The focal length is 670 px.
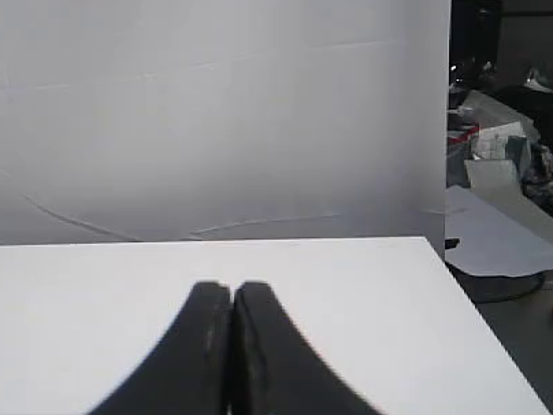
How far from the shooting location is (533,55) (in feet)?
12.830

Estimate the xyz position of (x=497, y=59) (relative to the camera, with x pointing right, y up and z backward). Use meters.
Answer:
(1.241, 0.838, -3.908)

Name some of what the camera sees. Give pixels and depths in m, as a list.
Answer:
- cluttered desk [531,182]: 3.441 m
- white backdrop [156,55]: 0.762 m

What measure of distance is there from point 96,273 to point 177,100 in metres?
0.232

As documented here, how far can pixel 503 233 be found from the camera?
45.52 inches

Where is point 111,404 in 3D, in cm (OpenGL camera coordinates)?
(-1.8, -2.2, -7.6)

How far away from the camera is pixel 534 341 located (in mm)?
1099

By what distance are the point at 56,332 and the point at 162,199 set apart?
11.05 inches

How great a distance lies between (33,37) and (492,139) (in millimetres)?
2872

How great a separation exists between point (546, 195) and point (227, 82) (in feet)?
9.735

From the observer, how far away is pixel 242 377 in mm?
93

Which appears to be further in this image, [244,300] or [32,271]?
[32,271]

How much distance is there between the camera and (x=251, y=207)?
829 millimetres

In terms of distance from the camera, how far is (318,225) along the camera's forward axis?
844mm

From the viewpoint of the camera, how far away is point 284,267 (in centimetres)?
69.1

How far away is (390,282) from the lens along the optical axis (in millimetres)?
665

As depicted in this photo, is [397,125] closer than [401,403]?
No

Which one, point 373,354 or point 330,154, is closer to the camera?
point 373,354
